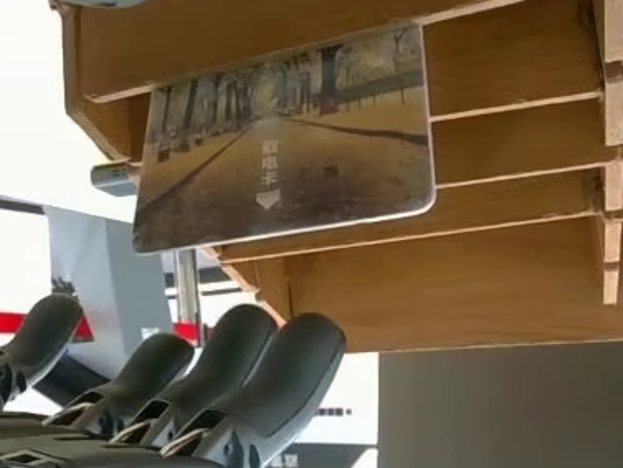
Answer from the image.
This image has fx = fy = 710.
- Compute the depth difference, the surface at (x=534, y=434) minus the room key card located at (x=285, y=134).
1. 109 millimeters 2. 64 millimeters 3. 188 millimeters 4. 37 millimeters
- 3. 188 millimeters
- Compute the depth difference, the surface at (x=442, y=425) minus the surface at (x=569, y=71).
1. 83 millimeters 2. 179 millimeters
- 2. 179 millimeters
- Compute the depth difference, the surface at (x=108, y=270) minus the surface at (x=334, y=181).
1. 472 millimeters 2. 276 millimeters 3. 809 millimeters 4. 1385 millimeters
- 4. 1385 millimeters
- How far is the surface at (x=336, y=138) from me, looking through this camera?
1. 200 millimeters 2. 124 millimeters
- 2. 124 millimeters
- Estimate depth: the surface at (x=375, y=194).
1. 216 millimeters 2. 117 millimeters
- 2. 117 millimeters
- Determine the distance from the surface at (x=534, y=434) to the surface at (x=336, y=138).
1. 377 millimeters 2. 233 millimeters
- 2. 233 millimeters
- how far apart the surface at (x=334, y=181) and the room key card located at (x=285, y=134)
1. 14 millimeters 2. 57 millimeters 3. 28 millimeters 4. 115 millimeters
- 1. 14 millimeters
